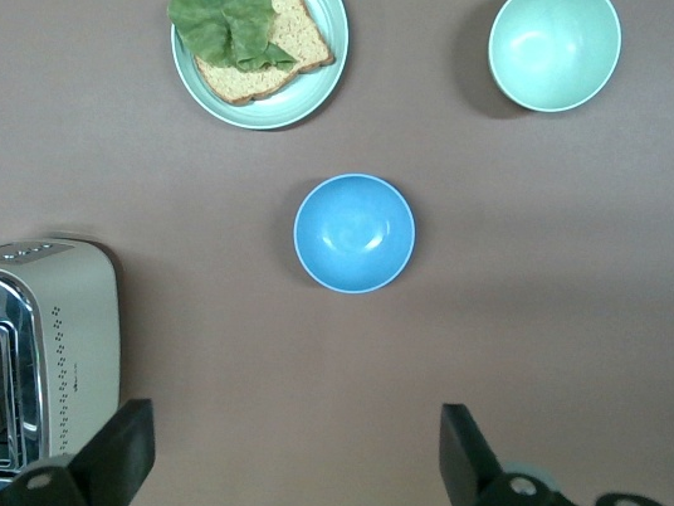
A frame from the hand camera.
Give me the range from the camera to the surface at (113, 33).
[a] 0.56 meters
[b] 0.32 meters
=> [a] 0.56 meters
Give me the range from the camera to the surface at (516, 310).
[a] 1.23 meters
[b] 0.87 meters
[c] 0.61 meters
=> [c] 0.61 meters
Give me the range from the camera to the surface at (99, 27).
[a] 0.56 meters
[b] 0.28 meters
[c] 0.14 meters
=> [a] 0.56 meters
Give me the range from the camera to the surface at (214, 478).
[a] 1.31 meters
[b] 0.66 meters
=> [b] 0.66 meters
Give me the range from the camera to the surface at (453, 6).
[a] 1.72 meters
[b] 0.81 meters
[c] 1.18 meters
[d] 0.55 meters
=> [d] 0.55 meters
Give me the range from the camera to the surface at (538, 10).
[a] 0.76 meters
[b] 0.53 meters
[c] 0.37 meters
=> [b] 0.53 meters
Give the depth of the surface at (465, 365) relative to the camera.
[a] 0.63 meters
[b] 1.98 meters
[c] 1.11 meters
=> [a] 0.63 meters
